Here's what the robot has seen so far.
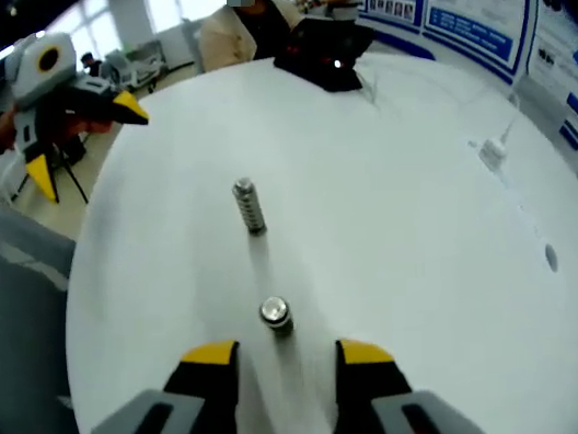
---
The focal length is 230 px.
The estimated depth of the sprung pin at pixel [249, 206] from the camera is 0.163 meters.
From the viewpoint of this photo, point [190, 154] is 0.271 meters away.
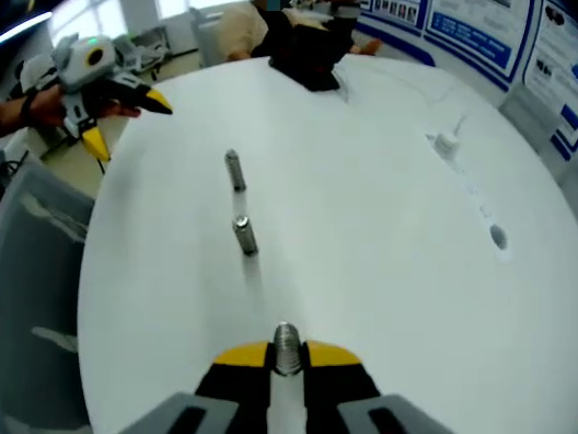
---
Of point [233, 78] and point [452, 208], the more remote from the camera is point [233, 78].
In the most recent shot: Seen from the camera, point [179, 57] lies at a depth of 3.117 meters.
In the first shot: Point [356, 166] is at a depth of 0.233 meters.
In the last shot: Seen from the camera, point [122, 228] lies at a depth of 0.247 meters.
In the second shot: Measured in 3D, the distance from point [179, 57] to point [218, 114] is 4.328 meters.
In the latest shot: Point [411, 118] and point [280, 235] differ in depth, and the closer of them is point [280, 235].
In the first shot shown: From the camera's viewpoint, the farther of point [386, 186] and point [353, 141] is point [353, 141].
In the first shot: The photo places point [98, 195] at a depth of 0.249 meters.
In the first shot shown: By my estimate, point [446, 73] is 0.489 meters from the camera.
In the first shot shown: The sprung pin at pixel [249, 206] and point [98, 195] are 0.264 meters apart.
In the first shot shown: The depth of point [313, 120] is 0.292 meters.
